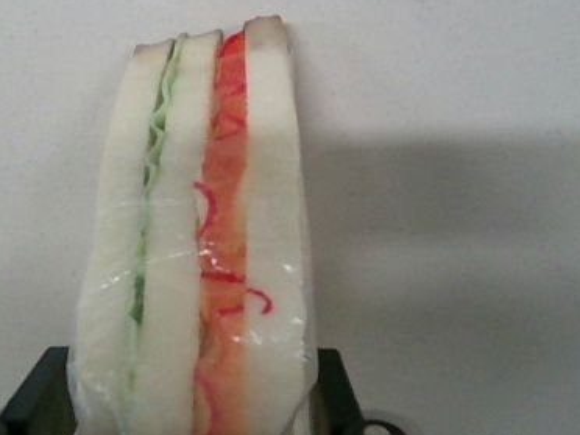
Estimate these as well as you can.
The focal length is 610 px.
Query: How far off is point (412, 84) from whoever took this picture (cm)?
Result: Approx. 18.2 cm
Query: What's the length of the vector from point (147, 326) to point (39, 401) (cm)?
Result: Approx. 3.0 cm
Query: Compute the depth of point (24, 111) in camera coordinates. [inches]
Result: Approx. 7.3 in
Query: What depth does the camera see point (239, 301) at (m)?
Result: Approx. 0.124 m
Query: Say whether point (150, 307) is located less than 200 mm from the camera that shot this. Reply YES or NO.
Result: YES
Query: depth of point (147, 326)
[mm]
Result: Approx. 122 mm
